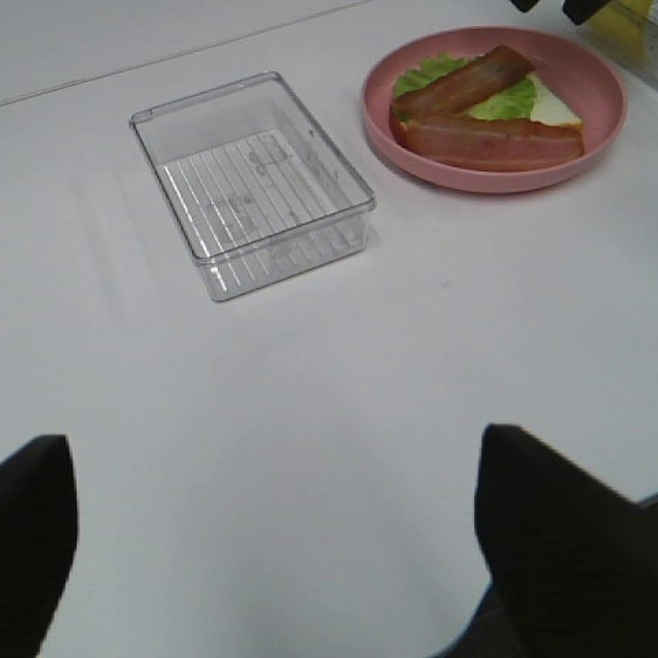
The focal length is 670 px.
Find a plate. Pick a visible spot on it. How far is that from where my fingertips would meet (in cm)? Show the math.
Where the fingertips would meet: pixel (271, 476), depth ≈ 12.1 cm
Plate: pixel (586, 82), depth ≈ 57.6 cm
Ahead = object depth - fingertip depth = 57.6 - 12.1 = 45.5 cm
Right of the fingertips ≈ 26.5 cm
Down from the fingertips ≈ -21.4 cm
Straight-line distance = sqrt(ahead^2 + right^2 + down^2) = sqrt(45.5^2 + 26.5^2 + (-21.4)^2) = 56.8 cm
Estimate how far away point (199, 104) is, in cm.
56.6
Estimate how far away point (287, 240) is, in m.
0.456
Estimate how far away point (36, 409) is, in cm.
43.2
